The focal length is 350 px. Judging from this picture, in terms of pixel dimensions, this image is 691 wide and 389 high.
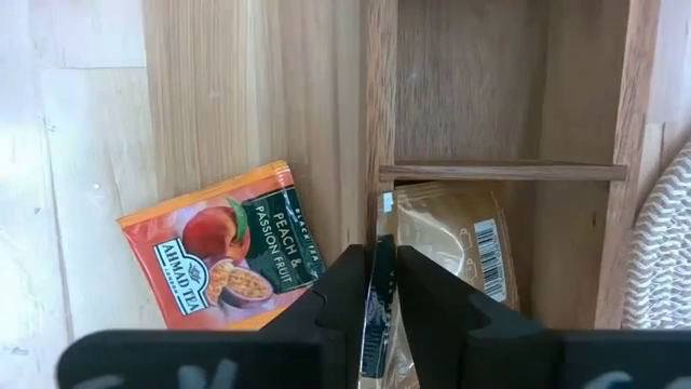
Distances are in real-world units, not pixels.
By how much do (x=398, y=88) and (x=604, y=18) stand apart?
6.7cm

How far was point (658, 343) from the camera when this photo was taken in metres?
0.035

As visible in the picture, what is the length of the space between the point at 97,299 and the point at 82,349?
14.6 cm

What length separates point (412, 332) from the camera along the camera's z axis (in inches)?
3.44

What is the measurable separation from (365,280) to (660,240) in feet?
0.444

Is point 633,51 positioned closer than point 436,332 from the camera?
No

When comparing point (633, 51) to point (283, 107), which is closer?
point (633, 51)

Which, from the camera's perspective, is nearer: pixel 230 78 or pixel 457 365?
pixel 457 365

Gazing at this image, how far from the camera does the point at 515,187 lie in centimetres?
13.7

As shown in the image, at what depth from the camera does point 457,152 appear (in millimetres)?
143

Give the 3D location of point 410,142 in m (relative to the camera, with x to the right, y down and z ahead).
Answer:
(0.026, -0.022, 0.143)

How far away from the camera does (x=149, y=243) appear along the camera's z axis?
144mm

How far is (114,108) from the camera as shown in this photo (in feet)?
0.461

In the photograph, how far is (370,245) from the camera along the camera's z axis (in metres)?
0.094

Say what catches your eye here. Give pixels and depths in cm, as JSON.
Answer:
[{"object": "red-orange sachet", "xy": [230, 258], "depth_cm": 14.5}, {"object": "tan sachet", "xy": [460, 246], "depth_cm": 12.1}]

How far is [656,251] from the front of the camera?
0.144 m

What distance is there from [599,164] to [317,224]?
0.330ft

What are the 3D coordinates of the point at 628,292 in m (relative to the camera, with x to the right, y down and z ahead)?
(0.120, 0.040, 0.147)
